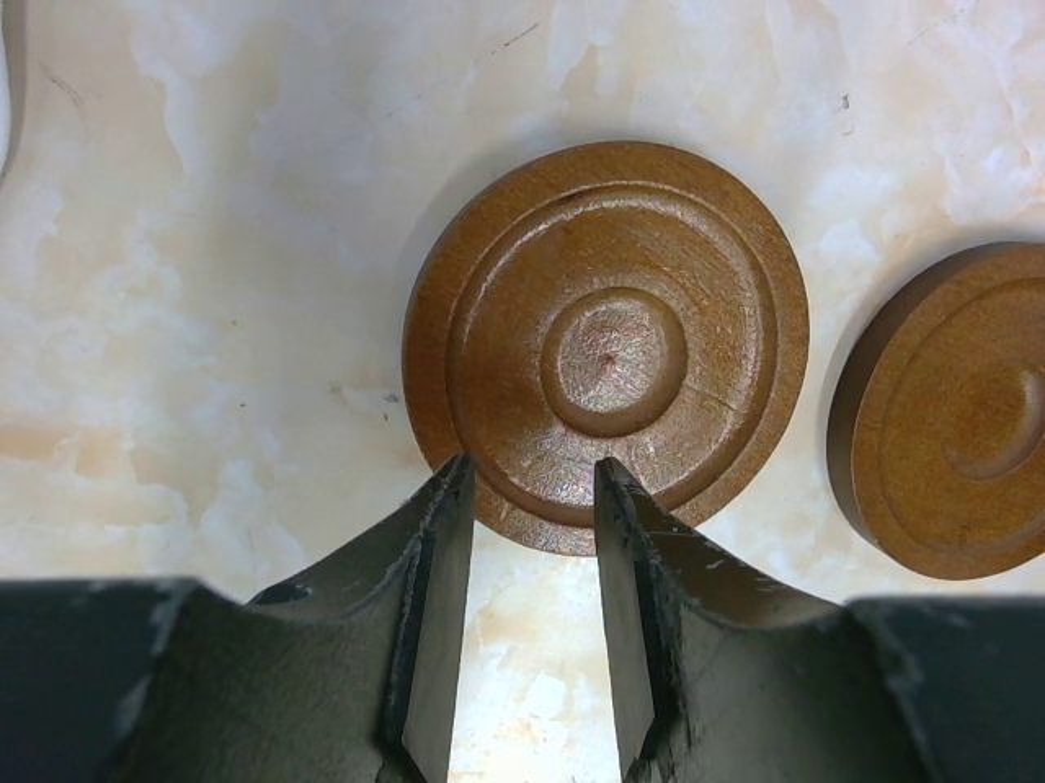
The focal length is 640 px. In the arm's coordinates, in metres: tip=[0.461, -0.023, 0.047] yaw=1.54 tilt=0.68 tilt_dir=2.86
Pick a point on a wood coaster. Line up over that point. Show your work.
Wood coaster: at (609, 343)
Where the gripper would land: (520, 450)
Gap right in the picture ≈ 0.024 m
Gap up in the picture ≈ 0.027 m
Picture right, in the arm's axes = (cos(yaw), sin(yaw)) = (cos(1.54), sin(1.54)) = (0.031, 1.000)
Picture up, in the arm's axes = (-sin(yaw), cos(yaw)) = (-1.000, 0.031)
Move = gap right × picture right + gap up × picture up = 0.024 × (0.031, 1.000) + 0.027 × (-1.000, 0.031) = (-0.026, 0.025) m
Goal = tip + move = (0.461, -0.023) + (-0.026, 0.025) = (0.435, 0.002) m
Length of the move = √((-0.026)² + 0.025²) = 0.036 m
Lined up to begin with (within 0.02 m)? 0.036 ≥ 0.02, so no
